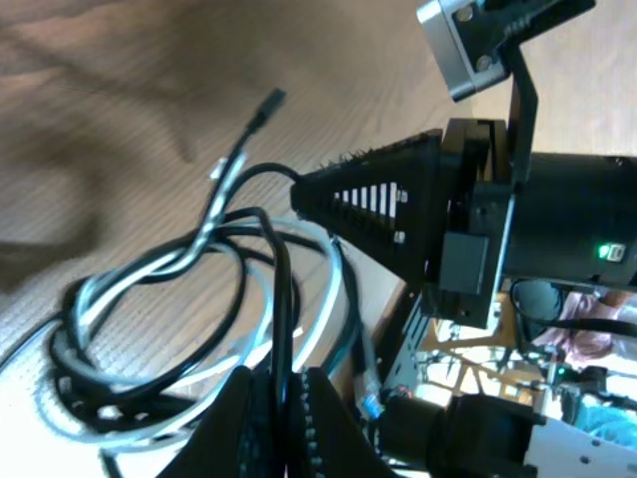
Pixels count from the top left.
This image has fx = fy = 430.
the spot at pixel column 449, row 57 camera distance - 0.165 meters
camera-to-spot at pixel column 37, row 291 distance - 0.197 meters
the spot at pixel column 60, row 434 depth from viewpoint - 0.209 meters
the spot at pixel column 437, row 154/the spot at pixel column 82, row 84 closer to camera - The spot at pixel column 437, row 154
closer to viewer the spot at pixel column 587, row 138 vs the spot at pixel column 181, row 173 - The spot at pixel column 181, row 173
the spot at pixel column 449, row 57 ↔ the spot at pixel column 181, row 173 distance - 0.171 meters
